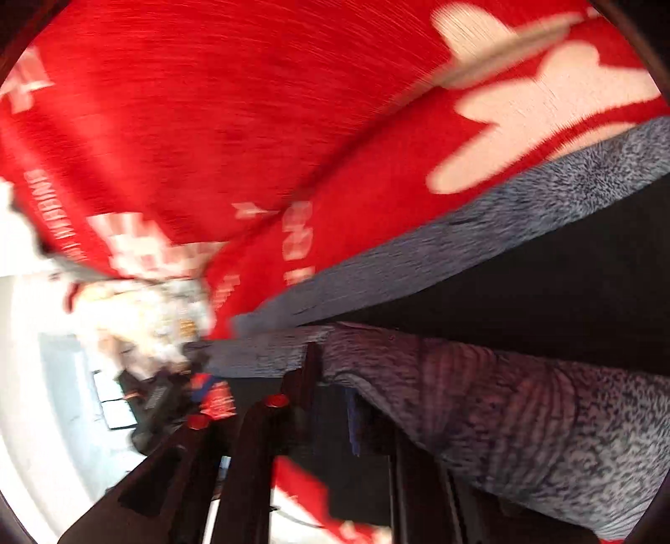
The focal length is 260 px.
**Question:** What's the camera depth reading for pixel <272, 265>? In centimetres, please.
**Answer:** 29.1

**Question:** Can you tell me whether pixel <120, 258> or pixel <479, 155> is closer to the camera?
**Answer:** pixel <479, 155>

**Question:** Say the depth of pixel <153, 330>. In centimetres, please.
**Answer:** 54.0

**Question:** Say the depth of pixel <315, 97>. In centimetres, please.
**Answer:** 11.9

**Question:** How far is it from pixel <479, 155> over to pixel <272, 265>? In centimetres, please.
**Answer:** 23.9

